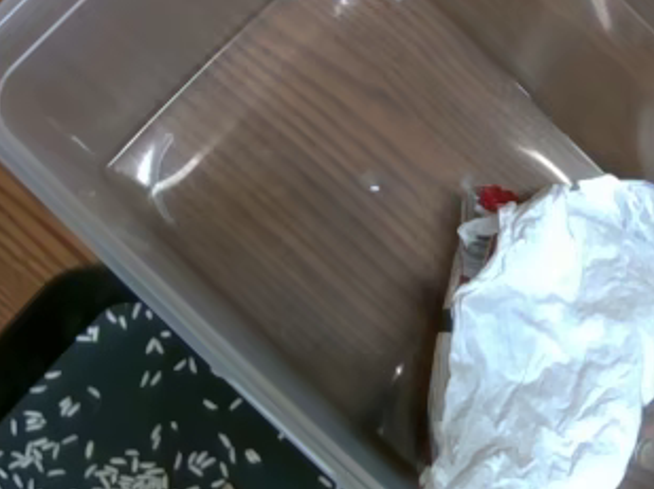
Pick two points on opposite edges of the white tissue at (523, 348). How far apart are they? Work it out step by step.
Real span: about 8.0 cm
Endpoints: (452, 311), (643, 412)
Span in the image = sqrt((643 - 452)^2 + (412 - 311)^2) = 216 px
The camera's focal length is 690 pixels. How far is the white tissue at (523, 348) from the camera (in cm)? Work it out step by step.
Depth = focal length * real span / span in the image = 690 * 8.0 / 216 = 25.6 cm
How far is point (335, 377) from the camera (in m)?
0.300
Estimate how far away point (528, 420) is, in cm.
24.7
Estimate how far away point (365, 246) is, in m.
0.304
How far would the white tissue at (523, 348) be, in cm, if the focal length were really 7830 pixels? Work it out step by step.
Depth = focal length * real span / span in the image = 7830 * 8.0 / 216 = 290.0 cm
